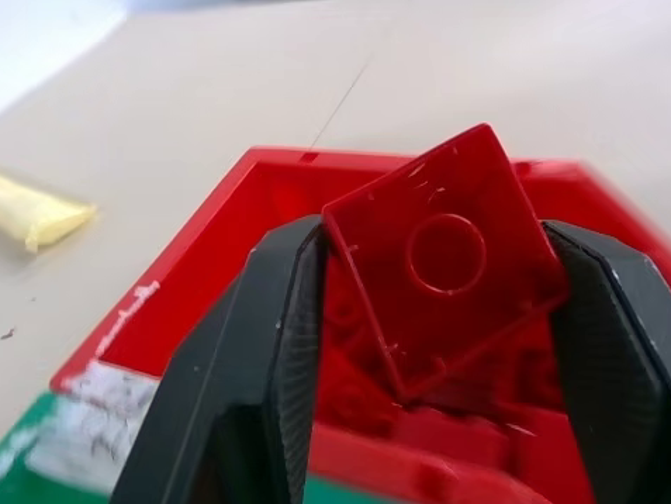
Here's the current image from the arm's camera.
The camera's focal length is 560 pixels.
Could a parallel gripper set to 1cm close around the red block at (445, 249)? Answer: No.
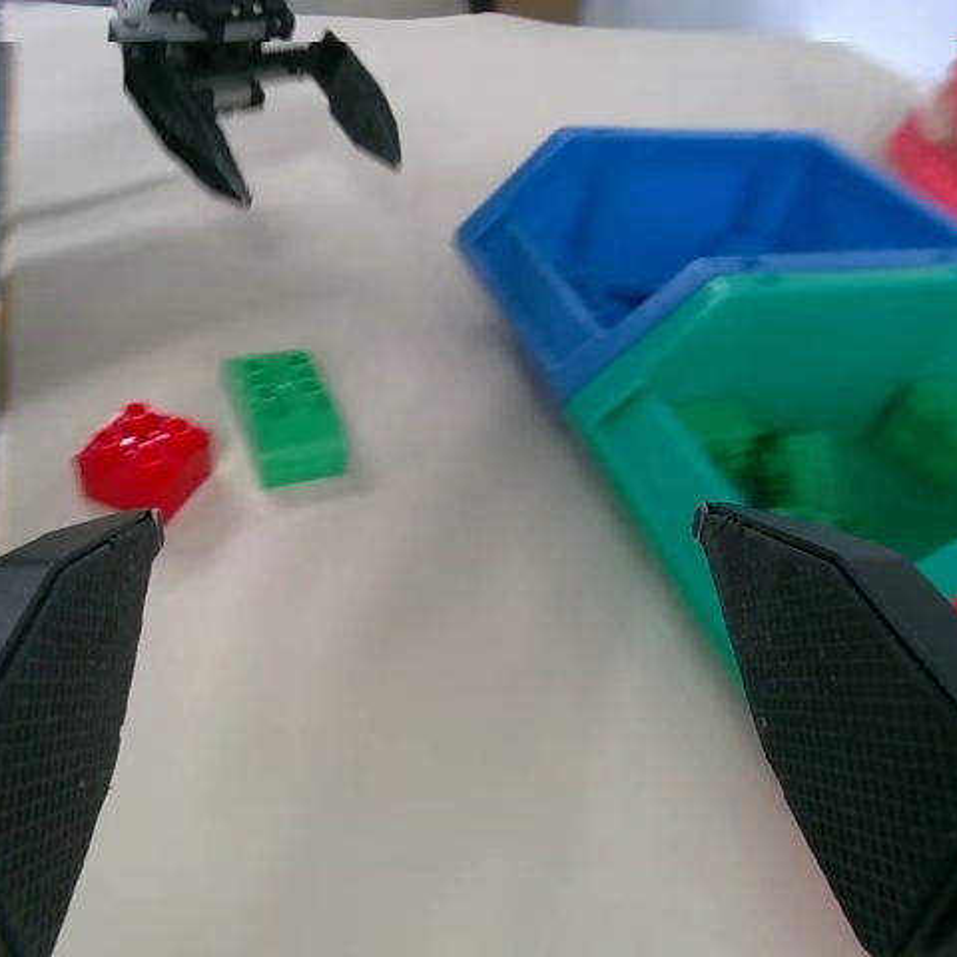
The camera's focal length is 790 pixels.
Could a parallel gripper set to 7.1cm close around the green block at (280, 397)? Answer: Yes.
